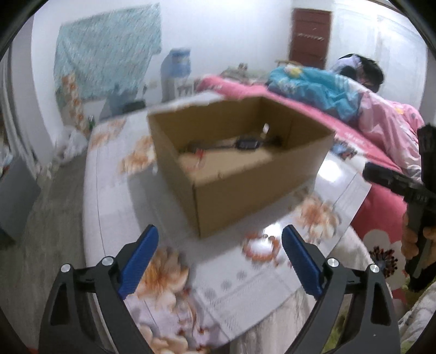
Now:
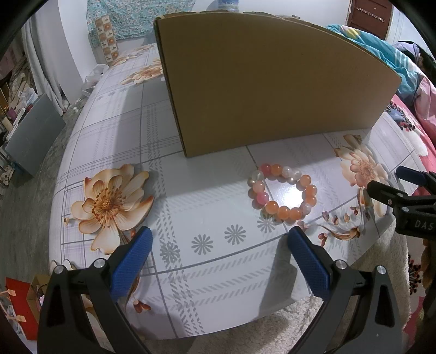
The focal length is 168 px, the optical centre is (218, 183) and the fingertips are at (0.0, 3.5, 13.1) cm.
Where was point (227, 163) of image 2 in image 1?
[226, 237]
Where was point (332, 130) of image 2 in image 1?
[285, 194]
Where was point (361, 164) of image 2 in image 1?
[309, 210]
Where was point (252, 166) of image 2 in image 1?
[240, 235]
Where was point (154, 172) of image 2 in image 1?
[181, 251]
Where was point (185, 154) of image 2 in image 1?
[199, 237]
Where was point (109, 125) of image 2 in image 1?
[127, 218]
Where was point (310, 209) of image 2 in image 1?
[278, 252]
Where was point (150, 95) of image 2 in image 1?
[151, 189]
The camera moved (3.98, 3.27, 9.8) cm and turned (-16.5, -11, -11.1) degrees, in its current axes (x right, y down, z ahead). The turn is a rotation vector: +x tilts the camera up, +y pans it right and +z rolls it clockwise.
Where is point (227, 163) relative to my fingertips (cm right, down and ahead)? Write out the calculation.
Same point in image 1: (226, 237)
Lens distortion: too large to triangulate
Estimated depth ≈ 14.4 cm
Right of the camera = (x - centre x) · depth / focal length = (227 - 218) · 14.4 / 168 = 0.8 cm
Down from the camera = (y - centre y) · depth / focal length = (163 - 183) · 14.4 / 168 = -1.7 cm
From the fingertips = (right, down, depth) - fingertips = (0.8, -1.7, 14.4) - (0.0, 3.5, 13.1) = (0.8, -5.2, 1.3) cm
Between the fingers? no
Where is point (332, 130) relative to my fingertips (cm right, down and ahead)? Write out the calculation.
Same point in image 1: (285, 194)
Lens distortion: too large to triangulate
Estimated depth ≈ 16.1 cm
Right of the camera ≈ 13.8 cm
Down from the camera ≈ -6.5 cm
From the fingertips = (right, down, depth) - fingertips = (13.8, -6.5, 16.1) - (0.0, 3.5, 13.1) = (13.8, -10.0, 3.0) cm
Between the fingers? no
